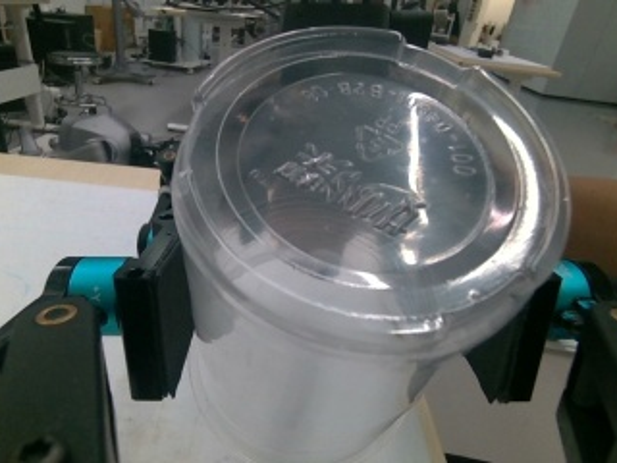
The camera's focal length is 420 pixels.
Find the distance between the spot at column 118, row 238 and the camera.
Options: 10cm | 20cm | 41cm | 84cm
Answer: 41cm
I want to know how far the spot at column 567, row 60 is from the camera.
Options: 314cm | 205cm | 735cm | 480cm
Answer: 480cm
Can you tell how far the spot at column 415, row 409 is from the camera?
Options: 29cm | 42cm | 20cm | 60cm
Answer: 29cm
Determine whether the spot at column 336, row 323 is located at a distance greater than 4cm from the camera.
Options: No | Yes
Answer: Yes
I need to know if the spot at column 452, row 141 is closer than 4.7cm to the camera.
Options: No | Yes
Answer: No
